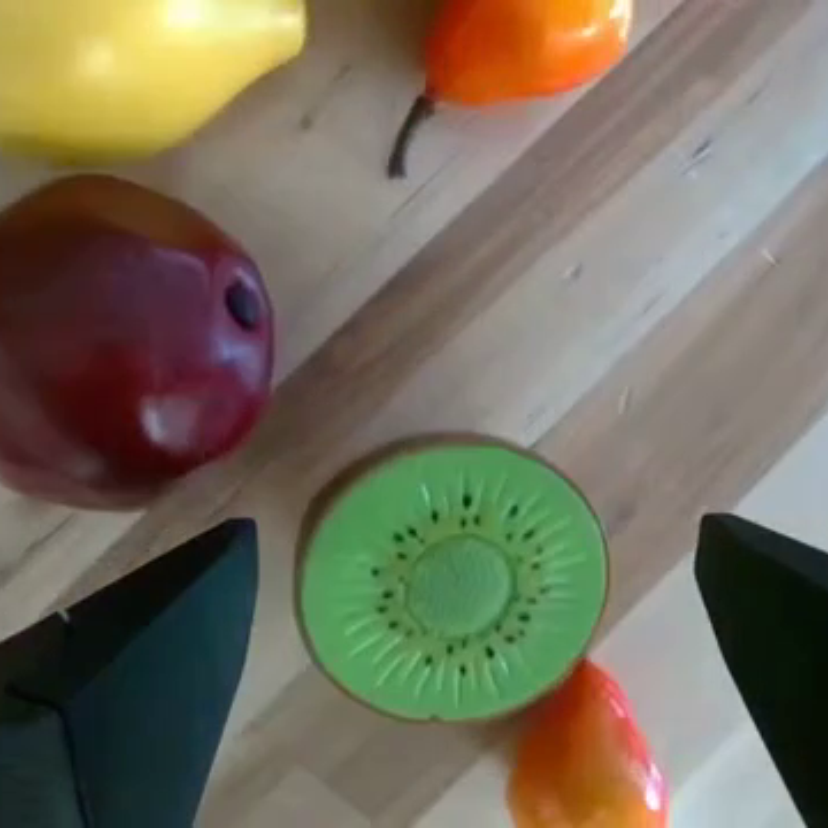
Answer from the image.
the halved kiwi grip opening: 5cm
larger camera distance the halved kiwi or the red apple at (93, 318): The halved kiwi
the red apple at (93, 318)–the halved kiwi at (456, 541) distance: 6cm
